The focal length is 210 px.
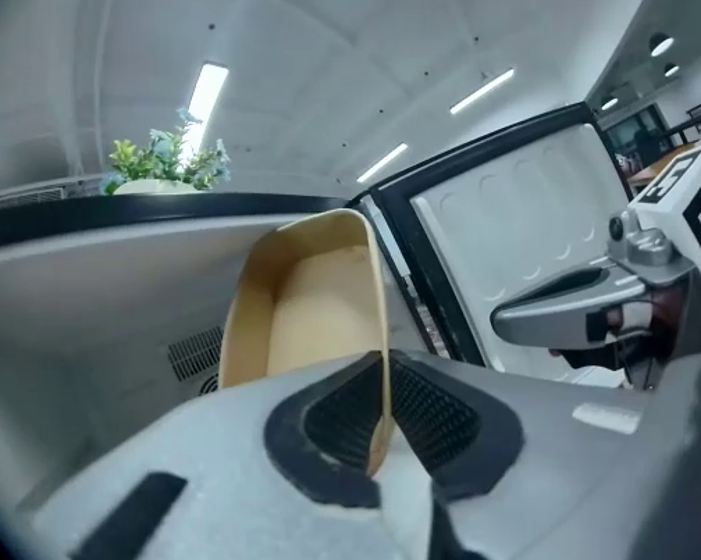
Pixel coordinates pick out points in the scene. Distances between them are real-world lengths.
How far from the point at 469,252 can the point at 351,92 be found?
136.13 inches

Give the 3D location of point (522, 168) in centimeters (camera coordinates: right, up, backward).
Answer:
(22.8, 14.4, -20.0)

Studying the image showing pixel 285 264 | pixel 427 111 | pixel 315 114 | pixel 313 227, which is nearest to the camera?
pixel 313 227

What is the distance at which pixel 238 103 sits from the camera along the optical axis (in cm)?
191.1

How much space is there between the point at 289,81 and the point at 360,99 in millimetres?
1219

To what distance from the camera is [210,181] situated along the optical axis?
23.9 centimetres

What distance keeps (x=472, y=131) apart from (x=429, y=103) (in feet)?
3.29

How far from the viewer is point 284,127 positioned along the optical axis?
8.618ft

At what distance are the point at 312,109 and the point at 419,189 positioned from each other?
333.3 cm

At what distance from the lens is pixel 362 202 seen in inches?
10.29

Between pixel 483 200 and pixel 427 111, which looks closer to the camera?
pixel 483 200

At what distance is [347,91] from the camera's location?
2329 mm

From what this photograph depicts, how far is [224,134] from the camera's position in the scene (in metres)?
2.27

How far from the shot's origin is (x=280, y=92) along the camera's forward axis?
2.00 meters

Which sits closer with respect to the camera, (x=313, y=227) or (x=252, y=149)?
(x=313, y=227)

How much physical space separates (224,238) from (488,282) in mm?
280

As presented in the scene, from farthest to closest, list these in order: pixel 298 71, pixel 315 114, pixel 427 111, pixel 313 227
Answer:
pixel 427 111
pixel 315 114
pixel 298 71
pixel 313 227

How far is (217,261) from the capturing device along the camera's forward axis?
0.18m

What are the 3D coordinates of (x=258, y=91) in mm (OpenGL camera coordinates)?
(-1197, 2220, -1853)

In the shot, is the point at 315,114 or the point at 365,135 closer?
the point at 315,114

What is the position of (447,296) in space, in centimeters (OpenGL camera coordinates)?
(11.4, -2.2, -23.5)

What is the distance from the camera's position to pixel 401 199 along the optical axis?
0.775 ft

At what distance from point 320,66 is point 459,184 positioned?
9.760ft
